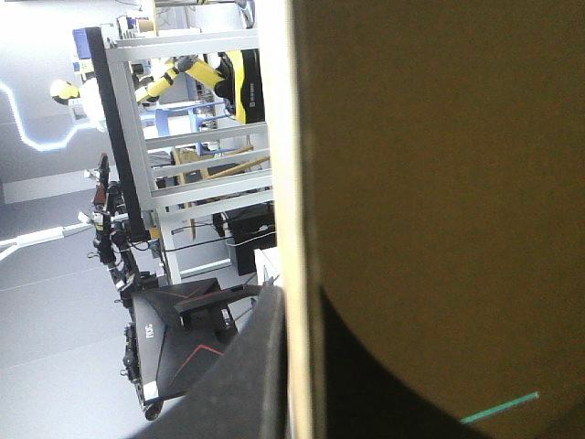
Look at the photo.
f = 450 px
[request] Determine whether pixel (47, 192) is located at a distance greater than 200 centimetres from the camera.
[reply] Yep
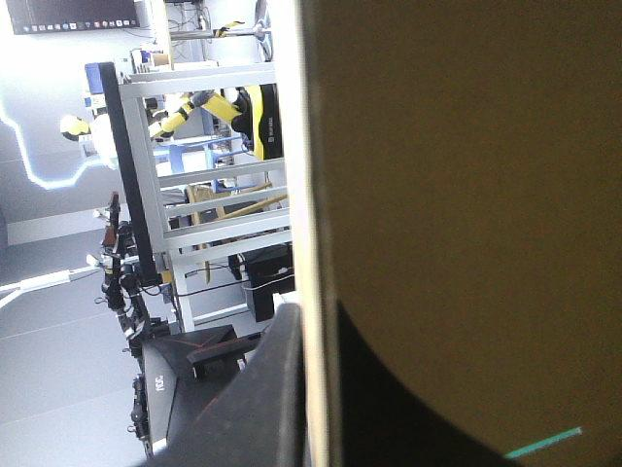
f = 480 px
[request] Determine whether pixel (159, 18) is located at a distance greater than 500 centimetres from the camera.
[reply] Nope
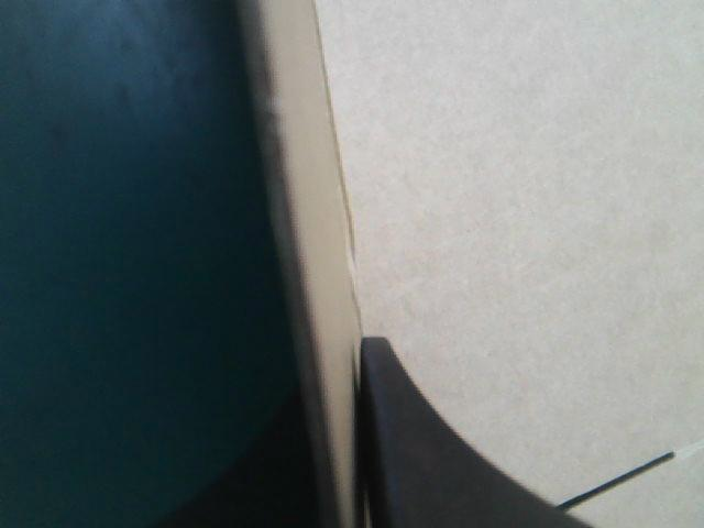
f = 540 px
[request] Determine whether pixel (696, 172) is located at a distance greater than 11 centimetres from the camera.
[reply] Yep
